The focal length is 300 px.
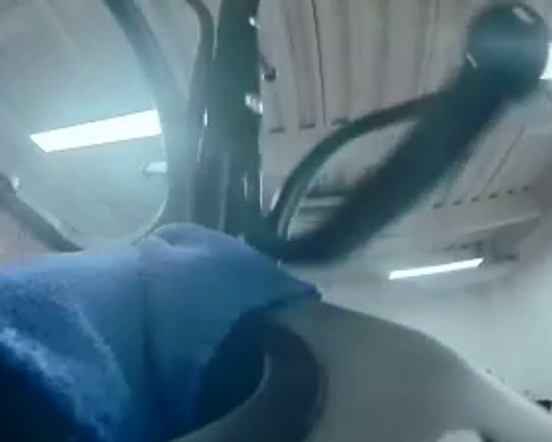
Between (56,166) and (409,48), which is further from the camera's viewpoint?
(56,166)

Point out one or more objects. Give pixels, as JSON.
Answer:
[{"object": "cloth", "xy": [52, 352]}, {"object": "pole", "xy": [227, 119]}]

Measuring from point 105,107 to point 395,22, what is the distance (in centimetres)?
226.0

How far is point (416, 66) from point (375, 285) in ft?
11.673

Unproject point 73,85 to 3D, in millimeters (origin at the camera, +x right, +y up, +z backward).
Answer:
(-1580, 1028, -1833)

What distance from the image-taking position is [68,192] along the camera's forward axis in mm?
2637

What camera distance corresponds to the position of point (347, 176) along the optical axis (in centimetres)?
305.2

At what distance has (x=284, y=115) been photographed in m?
2.296

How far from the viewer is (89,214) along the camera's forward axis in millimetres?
3081

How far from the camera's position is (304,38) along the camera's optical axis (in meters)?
1.681

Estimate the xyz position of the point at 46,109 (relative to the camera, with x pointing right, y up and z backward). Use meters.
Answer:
(-2.071, 0.929, -2.049)

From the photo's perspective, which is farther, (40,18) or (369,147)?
(369,147)

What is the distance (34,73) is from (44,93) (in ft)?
0.790

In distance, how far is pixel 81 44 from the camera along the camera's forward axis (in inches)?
58.81

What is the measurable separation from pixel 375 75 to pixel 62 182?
9.590 feet

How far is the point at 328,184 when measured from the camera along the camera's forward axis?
3.171 meters

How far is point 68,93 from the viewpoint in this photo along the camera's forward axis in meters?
1.901
